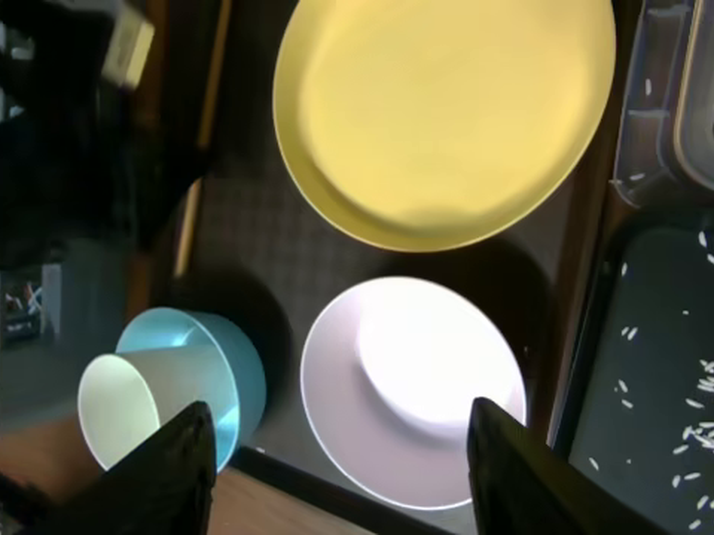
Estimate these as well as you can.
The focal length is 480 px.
The forward offset of the light blue bowl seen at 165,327 from the gripper's fingertips along the gripper's pointing direction is 216 mm.
The range from the camera to the black tray seen at 671,283 is 224 mm.
Distance from the claw tips to the yellow plate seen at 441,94 is estimated at 226 mm.
The light blue bowl lies to the gripper's left.
